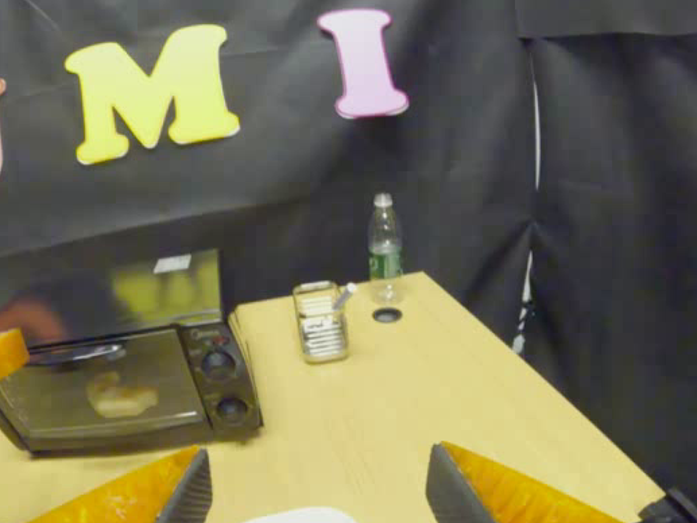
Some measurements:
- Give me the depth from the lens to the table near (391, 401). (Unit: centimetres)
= 54.9
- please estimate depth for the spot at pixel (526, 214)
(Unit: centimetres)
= 114.7
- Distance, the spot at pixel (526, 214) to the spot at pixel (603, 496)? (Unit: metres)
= 0.943
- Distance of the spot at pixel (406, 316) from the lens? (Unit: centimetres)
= 76.8
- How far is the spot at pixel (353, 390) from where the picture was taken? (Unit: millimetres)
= 578
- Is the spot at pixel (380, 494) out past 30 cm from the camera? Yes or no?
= yes
